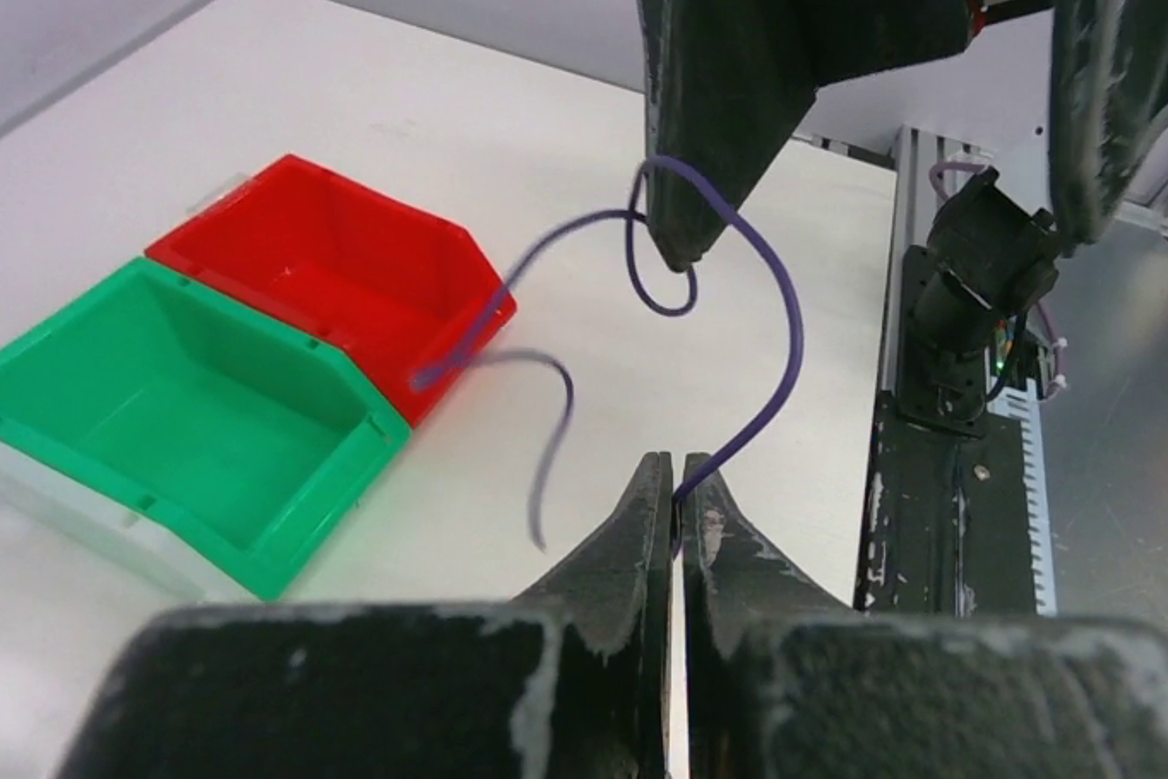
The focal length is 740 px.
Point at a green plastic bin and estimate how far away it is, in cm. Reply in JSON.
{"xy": [189, 406], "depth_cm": 45.4}
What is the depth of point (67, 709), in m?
0.350
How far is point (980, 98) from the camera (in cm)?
77.4
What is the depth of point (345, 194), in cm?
49.5
